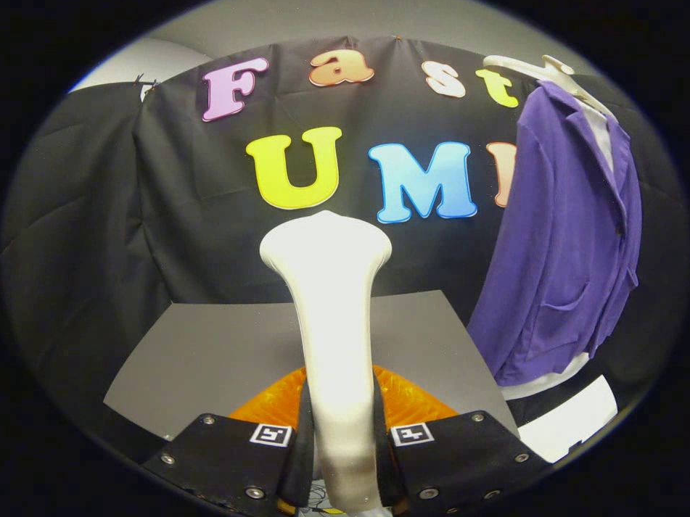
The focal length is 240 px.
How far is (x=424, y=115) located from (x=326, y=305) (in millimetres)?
834

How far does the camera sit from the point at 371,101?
634 mm

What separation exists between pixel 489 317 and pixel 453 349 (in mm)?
106

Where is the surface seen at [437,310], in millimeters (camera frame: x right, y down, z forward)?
(147, 93, 347)

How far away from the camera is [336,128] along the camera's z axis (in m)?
0.673

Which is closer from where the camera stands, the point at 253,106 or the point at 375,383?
the point at 375,383

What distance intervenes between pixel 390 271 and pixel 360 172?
0.403m

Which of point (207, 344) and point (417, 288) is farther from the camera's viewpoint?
point (417, 288)

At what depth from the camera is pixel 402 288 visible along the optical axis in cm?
84.7

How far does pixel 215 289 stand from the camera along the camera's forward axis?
0.791 metres

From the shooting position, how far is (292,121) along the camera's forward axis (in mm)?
643

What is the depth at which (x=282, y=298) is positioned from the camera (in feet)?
2.698

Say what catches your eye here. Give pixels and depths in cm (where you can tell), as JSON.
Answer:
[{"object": "pale hanger", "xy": [545, 73]}, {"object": "black cloth wall", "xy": [88, 228]}, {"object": "white plastic garment steamer", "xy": [329, 315], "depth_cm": 12.4}]

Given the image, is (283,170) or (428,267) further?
(428,267)

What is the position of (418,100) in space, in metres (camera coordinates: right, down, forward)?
(0.255, -0.633, 0.620)

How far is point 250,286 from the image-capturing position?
0.800 metres

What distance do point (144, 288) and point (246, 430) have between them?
896 millimetres

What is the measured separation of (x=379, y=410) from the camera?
0.281 feet
